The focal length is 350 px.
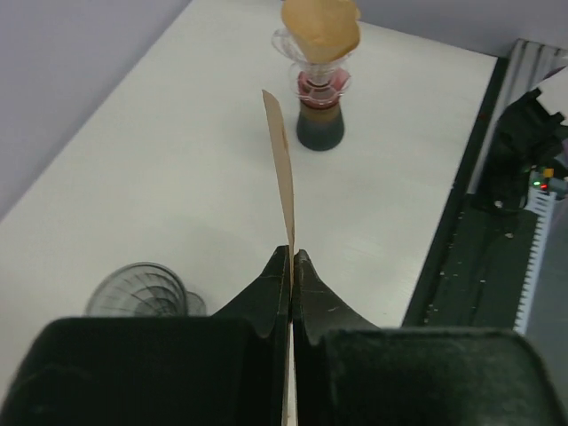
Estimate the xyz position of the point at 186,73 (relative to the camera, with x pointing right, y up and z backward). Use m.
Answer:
(-0.220, 0.303, -0.744)

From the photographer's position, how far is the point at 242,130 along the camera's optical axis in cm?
67.0

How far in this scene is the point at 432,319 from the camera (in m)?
0.502

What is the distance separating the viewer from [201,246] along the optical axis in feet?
1.895

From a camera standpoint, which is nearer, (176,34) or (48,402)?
(48,402)

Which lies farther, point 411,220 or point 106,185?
point 106,185

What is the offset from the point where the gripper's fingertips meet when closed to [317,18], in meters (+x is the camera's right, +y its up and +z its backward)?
(0.038, 0.288, -0.324)

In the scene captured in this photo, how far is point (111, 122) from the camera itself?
0.704 meters

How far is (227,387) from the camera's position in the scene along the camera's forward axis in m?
0.033

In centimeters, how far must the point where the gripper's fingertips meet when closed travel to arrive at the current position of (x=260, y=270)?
41.3

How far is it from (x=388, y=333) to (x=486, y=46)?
91.3 cm

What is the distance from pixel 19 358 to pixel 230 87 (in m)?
0.596

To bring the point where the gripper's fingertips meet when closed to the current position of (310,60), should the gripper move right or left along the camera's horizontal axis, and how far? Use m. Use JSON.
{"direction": "right", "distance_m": 0.028}

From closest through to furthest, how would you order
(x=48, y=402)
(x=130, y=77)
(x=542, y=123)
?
(x=48, y=402) → (x=542, y=123) → (x=130, y=77)

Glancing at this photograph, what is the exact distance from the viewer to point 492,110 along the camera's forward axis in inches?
25.56

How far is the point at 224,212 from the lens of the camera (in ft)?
1.968

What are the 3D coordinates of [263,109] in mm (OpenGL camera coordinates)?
(-50, 206, -686)

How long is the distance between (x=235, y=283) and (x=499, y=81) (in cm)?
63.8

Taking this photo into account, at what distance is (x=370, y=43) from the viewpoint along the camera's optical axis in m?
0.740

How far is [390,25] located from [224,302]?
722mm

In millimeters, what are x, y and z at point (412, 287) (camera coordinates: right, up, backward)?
(188, -112, -525)

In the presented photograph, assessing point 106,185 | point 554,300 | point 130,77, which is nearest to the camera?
point 554,300

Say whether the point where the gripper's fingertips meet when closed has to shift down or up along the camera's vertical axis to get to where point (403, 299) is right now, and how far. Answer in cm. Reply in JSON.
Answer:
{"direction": "down", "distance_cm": 11.0}

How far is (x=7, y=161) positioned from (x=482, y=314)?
82.4cm

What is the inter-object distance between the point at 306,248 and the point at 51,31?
577 mm

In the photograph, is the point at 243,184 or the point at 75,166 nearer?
the point at 243,184

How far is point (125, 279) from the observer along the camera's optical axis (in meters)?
0.355
